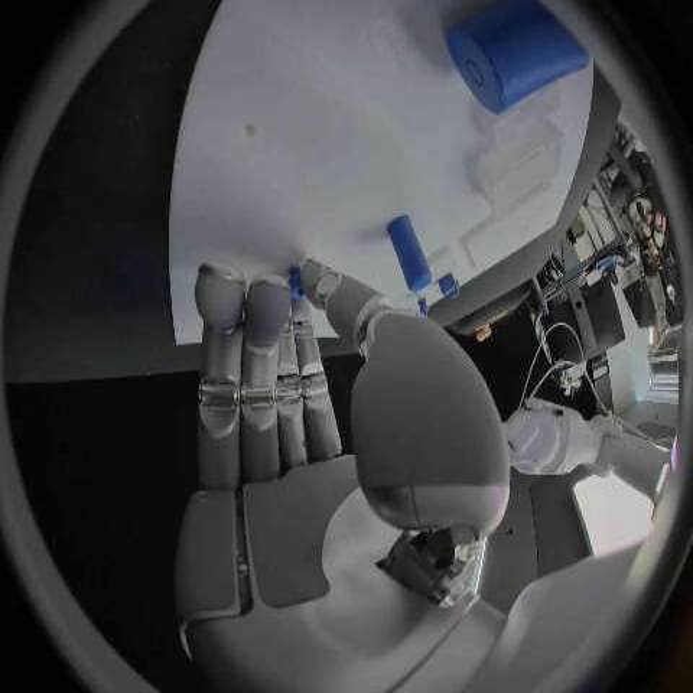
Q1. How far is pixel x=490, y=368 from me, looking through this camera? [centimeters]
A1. The depth is 223.8 cm.

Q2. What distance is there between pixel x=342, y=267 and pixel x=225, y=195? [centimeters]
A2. About 11.0 cm apart.

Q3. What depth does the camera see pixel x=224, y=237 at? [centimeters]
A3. 9.6 cm.

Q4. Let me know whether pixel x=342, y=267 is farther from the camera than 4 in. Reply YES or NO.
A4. YES

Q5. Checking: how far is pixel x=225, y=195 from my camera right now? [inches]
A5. It's 3.0 in away.

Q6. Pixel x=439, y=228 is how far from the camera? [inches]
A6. It's roughly 5.9 in from the lens.

